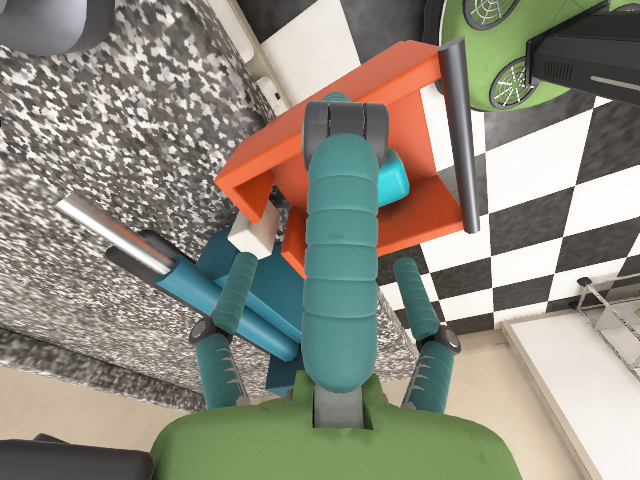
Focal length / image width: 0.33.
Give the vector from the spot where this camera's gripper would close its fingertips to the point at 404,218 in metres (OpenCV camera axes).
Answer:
(0.061, -0.008, 0.050)

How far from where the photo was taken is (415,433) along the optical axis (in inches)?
1.33

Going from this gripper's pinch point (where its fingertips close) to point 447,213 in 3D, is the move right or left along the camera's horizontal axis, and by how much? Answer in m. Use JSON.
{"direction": "right", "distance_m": 0.085}

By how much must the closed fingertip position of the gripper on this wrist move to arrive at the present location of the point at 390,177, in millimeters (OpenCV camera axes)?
(45, -36, 34)

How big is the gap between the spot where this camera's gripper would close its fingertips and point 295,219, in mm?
84

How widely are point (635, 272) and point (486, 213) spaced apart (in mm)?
1375

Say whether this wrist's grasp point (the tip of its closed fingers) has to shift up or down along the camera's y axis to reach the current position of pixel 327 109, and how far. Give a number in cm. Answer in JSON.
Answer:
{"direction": "up", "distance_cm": 1.6}

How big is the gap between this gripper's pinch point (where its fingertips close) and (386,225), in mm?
73

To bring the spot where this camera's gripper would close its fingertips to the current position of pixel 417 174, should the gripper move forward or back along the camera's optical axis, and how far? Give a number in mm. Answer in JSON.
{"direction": "forward", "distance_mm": 68}

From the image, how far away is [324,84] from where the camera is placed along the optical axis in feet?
3.008

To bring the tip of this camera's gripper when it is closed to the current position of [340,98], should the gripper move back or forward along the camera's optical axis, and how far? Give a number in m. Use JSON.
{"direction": "back", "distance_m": 0.054}

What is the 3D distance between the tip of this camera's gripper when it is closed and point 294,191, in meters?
0.094

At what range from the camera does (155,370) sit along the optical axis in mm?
581

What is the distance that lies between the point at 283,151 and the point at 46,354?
68.7cm

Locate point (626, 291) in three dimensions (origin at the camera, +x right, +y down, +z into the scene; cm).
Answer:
(236.1, 39.7, 179.6)

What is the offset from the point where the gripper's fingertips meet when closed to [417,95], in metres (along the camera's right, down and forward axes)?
(0.062, -0.090, 0.028)

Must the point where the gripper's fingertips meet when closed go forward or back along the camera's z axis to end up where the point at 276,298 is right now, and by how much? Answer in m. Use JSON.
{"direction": "forward", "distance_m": 0.102}

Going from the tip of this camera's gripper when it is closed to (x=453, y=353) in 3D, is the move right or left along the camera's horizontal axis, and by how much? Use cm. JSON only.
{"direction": "right", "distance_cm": 5.7}

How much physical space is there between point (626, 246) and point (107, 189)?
2490 millimetres

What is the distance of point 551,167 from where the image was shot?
1.129 meters
